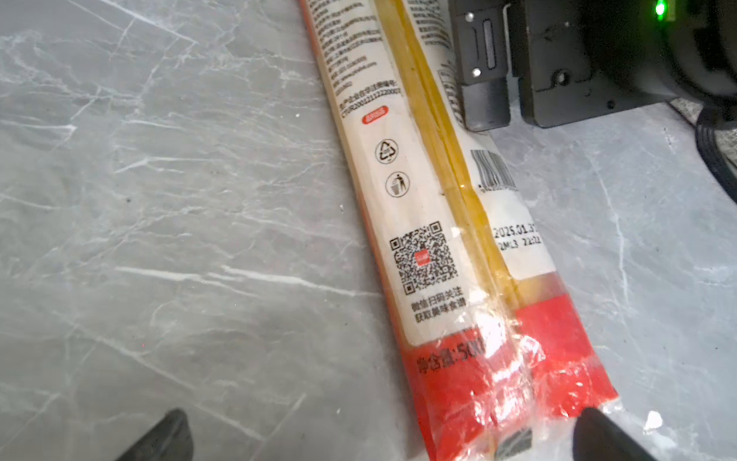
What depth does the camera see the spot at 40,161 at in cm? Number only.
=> 17.4
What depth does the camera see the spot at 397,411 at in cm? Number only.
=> 17.1
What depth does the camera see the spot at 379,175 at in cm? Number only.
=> 17.4
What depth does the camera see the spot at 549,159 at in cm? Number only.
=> 22.9
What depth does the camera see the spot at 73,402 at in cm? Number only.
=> 15.1
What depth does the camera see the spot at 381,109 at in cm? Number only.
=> 17.8
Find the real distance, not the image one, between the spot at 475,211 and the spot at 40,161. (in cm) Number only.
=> 18.7
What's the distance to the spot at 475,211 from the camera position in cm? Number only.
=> 16.4
